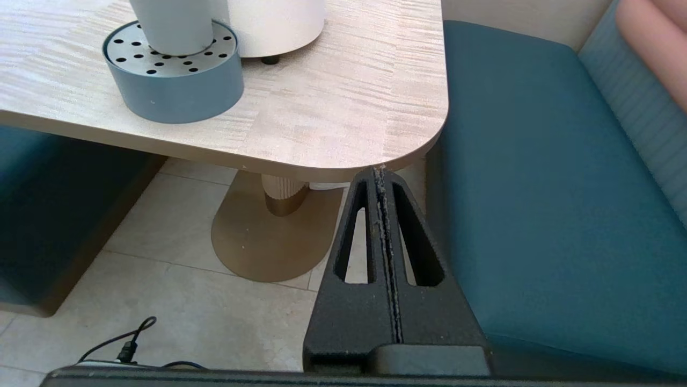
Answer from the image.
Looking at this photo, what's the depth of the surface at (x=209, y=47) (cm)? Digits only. 33.0
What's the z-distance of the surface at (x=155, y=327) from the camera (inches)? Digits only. 34.9
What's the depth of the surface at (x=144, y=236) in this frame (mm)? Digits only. 1049
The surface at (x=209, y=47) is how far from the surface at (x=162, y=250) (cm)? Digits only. 86.6
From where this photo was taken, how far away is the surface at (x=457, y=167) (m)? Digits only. 0.759
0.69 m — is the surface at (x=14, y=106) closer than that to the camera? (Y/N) Y.
